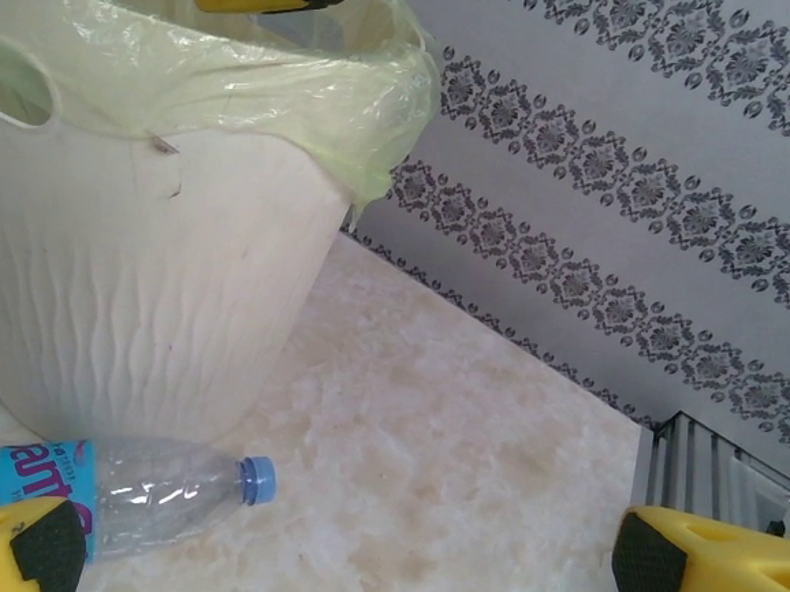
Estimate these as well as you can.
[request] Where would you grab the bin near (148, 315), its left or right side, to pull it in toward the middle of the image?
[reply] right
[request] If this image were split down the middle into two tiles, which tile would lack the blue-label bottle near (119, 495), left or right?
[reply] right
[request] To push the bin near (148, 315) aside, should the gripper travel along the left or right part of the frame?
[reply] left
